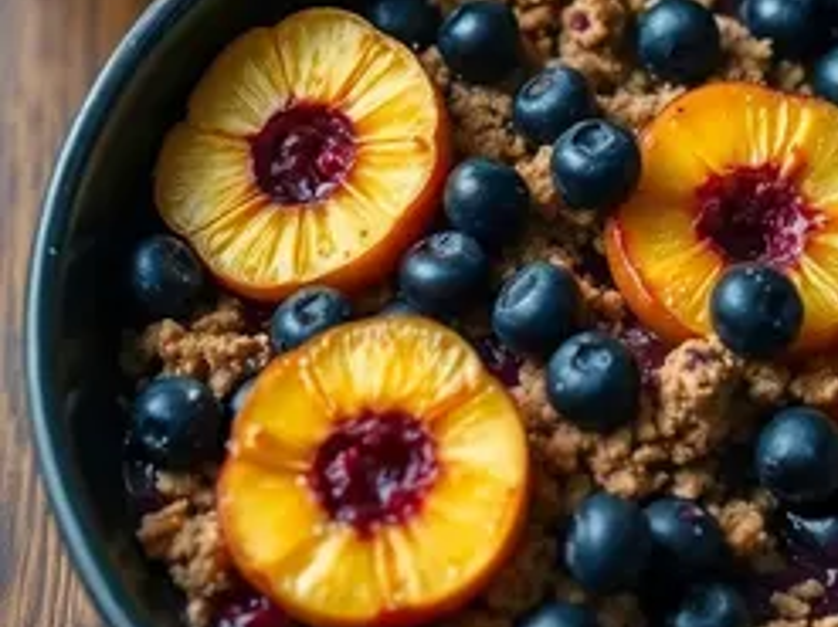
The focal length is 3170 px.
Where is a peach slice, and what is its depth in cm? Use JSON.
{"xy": [374, 476], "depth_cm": 58.2}
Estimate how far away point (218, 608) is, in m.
0.589
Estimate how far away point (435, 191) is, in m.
0.624
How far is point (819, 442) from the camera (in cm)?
59.5
